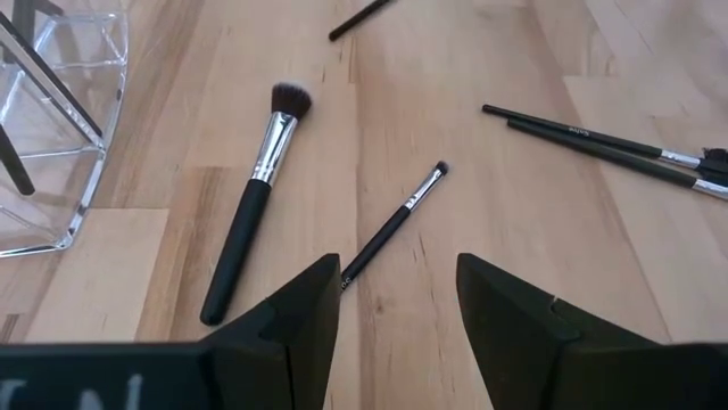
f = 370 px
**Question:** Using column numbers that increase to the right, is the column of the silver ferrule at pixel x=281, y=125 the smaller number compared with the thin dark makeup brush at pixel x=640, y=165?
[A] no
[B] yes
**Answer:** B

**Question:** Pushing the thin dark makeup brush at pixel x=640, y=165 over toward the thin dark-handled makeup brush at pixel x=291, y=100: right or left, camera view?
[A] right
[B] left
**Answer:** B

**Question:** If y increases upward from the bottom of the image, is the y of the thin dark makeup brush at pixel x=640, y=165 minus the y of the thin dark-handled makeup brush at pixel x=291, y=100 positive or negative?
[A] negative
[B] positive
**Answer:** A

